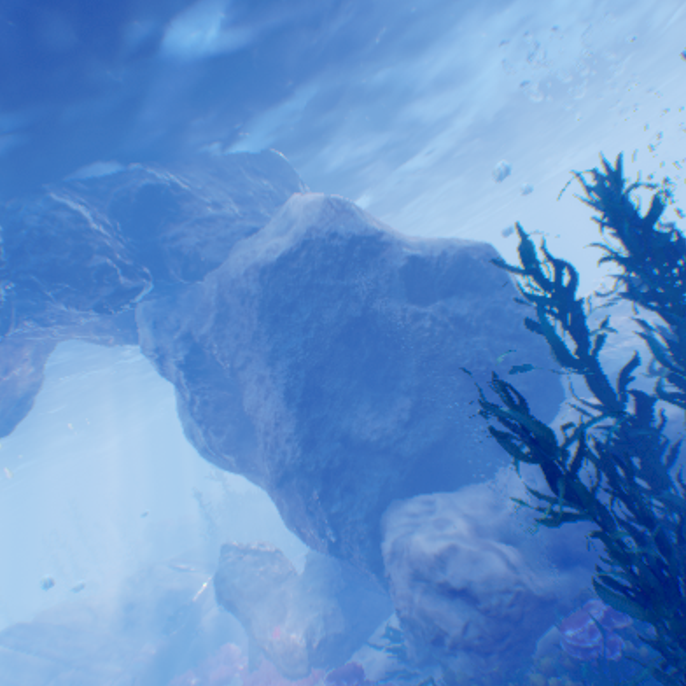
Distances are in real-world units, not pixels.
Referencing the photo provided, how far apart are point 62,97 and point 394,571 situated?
34.5 ft

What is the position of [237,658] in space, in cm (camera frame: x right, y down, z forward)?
(-386, 1143, 1972)

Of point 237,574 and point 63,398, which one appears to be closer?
point 237,574

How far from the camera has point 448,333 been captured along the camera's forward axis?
11.6m

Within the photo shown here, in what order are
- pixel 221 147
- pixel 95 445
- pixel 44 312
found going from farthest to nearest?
pixel 95 445 → pixel 221 147 → pixel 44 312

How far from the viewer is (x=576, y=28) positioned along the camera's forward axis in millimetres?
20093

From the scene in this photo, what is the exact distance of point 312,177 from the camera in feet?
64.4

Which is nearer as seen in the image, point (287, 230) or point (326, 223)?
point (326, 223)

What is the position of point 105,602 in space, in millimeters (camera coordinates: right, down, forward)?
(-11802, 12918, 26908)

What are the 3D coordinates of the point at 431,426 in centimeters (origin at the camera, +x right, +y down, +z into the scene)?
(191, 184, 1231)

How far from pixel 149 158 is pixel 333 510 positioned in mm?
8979

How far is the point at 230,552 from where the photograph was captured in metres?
16.5

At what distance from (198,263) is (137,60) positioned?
4.41m

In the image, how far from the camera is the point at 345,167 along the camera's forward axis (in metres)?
20.5

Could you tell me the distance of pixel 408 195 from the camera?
29596 millimetres

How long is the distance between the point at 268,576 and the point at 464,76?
16668mm

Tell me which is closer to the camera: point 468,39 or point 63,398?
point 468,39

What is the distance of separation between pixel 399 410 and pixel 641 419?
19.7 ft

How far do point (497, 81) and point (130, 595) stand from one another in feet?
93.0

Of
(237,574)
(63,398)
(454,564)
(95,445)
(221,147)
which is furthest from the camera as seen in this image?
(95,445)

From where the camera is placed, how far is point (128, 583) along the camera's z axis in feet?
92.8

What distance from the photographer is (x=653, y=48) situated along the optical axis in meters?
28.4

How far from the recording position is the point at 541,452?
536 cm
